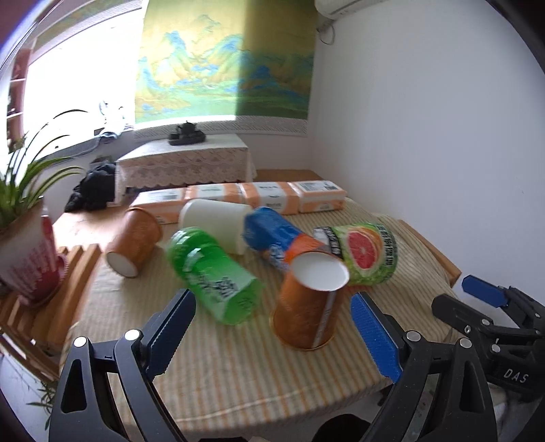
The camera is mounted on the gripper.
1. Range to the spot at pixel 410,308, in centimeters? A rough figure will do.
24 cm.
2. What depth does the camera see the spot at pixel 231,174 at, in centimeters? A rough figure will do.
105 cm.
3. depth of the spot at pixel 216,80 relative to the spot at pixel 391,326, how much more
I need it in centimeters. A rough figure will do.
121 cm.
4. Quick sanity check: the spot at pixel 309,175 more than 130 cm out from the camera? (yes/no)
Yes.
